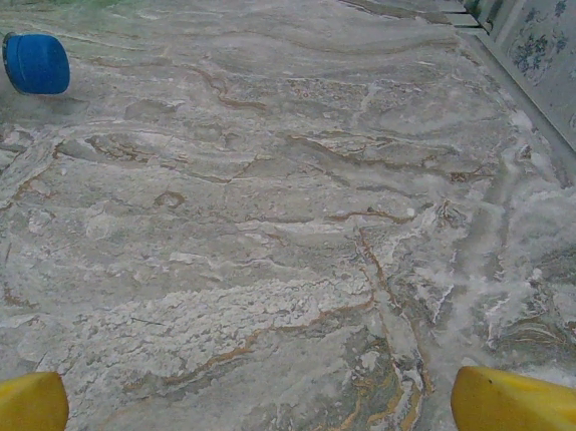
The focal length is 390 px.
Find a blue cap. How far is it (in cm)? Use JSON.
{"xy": [36, 62], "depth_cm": 20.4}
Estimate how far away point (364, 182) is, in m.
0.214
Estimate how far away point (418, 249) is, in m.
0.188
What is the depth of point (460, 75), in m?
0.285
